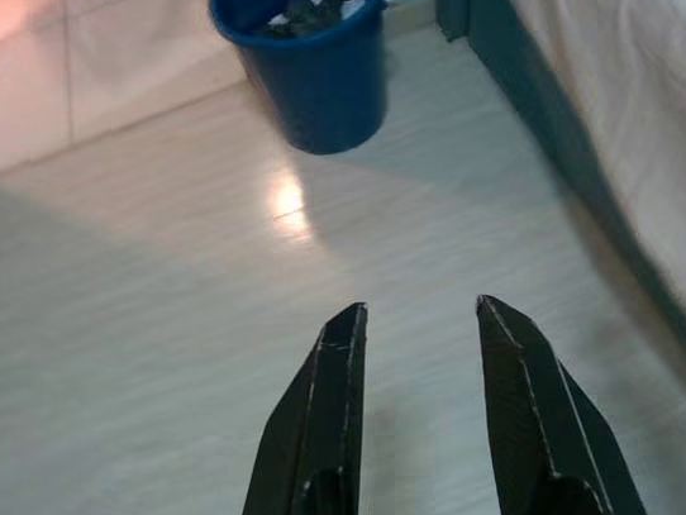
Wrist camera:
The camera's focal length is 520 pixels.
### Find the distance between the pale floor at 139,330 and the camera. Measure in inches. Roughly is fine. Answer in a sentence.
From where the picture was taken, the pale floor at 139,330 is about 35 in away.

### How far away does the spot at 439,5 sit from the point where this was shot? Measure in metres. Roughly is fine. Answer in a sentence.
Along the camera's viewing axis, the spot at 439,5 is 1.01 m out.

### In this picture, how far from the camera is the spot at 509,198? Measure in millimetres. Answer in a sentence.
The depth of the spot at 509,198 is 830 mm.

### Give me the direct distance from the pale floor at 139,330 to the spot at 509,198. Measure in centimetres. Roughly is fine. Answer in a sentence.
The spot at 509,198 lies at a distance from the pale floor at 139,330 of about 65 cm.

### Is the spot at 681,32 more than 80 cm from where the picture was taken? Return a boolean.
False

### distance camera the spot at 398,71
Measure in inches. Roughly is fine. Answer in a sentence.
From the viewpoint of this photo, the spot at 398,71 is 40 in away.

